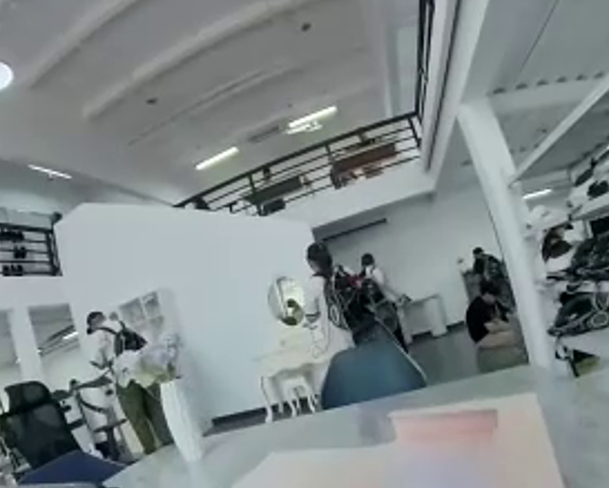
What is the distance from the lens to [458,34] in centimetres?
219.5

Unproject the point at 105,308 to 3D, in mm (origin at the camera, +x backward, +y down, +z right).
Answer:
(-4605, 810, -2908)

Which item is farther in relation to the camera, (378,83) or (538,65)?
(378,83)

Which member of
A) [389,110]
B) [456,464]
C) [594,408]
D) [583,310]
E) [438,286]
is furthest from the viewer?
[389,110]

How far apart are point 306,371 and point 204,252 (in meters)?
1.94

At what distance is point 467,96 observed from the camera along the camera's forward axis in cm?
263.0

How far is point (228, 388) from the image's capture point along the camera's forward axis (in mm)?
3875

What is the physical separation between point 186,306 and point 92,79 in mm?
4816

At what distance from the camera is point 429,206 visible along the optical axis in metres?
5.65

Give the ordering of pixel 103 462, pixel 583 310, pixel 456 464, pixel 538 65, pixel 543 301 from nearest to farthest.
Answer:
1. pixel 456 464
2. pixel 103 462
3. pixel 583 310
4. pixel 543 301
5. pixel 538 65

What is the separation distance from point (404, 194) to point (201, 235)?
9.610 ft

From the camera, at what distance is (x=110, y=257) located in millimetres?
4699

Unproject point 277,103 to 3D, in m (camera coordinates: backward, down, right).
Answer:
(-8.215, -3.356, -0.664)

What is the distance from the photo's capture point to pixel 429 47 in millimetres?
3764

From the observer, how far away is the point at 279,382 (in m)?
3.56

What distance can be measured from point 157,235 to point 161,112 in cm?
412.2

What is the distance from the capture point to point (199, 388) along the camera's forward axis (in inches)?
156.84

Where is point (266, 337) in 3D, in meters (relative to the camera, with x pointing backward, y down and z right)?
(-3.837, 1.072, -0.459)

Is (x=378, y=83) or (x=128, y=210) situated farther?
(x=378, y=83)

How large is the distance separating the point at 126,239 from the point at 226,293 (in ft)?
5.92

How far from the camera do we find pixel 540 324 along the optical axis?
217.5 centimetres

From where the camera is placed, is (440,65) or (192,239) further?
(192,239)

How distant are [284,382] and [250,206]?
3503 mm
